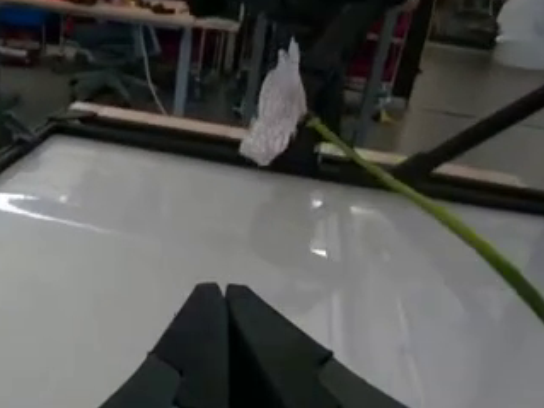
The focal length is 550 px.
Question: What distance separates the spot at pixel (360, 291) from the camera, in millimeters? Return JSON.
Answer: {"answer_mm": 556}

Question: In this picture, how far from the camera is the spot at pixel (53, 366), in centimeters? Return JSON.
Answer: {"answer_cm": 38.2}

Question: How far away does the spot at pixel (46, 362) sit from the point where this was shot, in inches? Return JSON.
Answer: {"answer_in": 15.1}

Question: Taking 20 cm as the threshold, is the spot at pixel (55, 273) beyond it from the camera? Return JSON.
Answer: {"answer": true}

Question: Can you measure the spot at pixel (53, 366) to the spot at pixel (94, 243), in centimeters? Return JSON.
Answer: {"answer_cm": 18.1}

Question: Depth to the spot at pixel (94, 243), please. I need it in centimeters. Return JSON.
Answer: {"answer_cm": 54.4}

